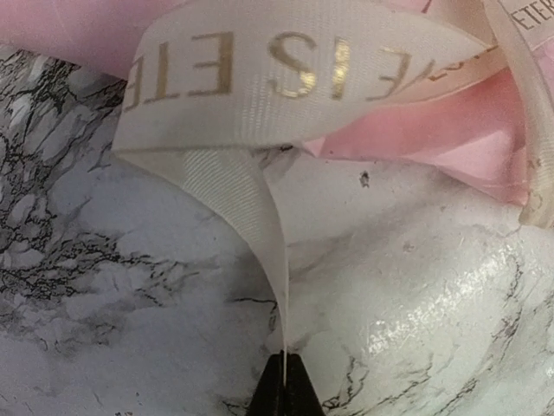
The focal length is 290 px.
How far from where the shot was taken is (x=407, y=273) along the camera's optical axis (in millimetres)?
93

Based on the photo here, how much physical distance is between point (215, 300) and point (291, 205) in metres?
0.041

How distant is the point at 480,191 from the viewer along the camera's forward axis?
0.303 ft

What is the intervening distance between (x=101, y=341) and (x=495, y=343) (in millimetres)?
164

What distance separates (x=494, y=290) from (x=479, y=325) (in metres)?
0.015

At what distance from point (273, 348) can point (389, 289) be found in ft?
0.148

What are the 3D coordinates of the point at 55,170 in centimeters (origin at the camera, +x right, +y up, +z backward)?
(-9.6, 1.8, -9.8)

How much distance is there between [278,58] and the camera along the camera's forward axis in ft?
0.150

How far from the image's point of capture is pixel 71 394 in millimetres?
97

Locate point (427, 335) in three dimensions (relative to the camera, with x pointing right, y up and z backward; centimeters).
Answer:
(5.4, -4.5, -9.3)

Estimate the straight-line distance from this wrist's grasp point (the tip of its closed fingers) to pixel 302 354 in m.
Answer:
0.007

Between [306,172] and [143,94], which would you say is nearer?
[143,94]

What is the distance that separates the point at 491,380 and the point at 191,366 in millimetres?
127

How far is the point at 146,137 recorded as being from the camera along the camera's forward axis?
0.182 ft

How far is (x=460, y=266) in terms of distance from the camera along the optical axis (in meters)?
0.093

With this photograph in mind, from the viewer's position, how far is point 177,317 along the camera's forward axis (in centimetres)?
9.6

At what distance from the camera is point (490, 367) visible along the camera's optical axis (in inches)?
3.62

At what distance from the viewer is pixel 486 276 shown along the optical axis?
0.303 ft

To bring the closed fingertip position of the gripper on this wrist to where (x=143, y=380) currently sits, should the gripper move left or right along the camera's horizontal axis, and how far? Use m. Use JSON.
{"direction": "left", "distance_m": 0.057}

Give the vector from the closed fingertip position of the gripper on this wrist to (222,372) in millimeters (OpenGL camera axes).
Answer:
(-23, -5, -2)

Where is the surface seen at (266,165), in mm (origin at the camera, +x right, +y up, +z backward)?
(-5, 16, -95)

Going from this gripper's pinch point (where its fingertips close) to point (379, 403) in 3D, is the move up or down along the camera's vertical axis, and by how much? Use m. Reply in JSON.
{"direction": "down", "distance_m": 0.021}

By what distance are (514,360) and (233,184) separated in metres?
0.143

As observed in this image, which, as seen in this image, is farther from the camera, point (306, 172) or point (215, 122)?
point (306, 172)
